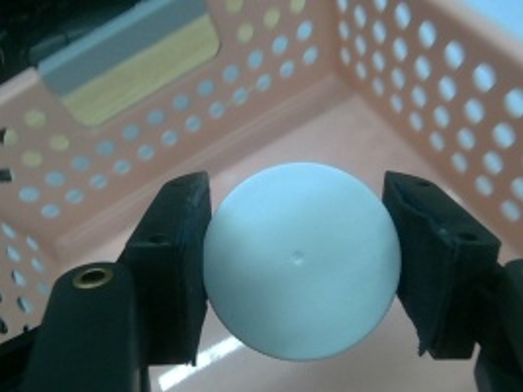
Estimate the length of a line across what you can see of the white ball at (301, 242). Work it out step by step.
Actual span ≈ 4.2 cm
Edge pixels: (301, 163), (301, 359)
Span in the image = 359 − 163 = 196 px
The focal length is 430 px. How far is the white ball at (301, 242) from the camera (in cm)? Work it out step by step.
Distance = focal length × actual span ÷ span in the image = 430 × 4.2 ÷ 196 = 9.2 cm
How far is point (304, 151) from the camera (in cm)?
23.0
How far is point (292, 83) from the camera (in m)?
0.240
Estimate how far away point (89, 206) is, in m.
0.234
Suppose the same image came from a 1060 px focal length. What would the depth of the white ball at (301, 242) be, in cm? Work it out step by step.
Distance = focal length × actual span ÷ span in the image = 1060 × 4.2 ÷ 196 = 22.7 cm
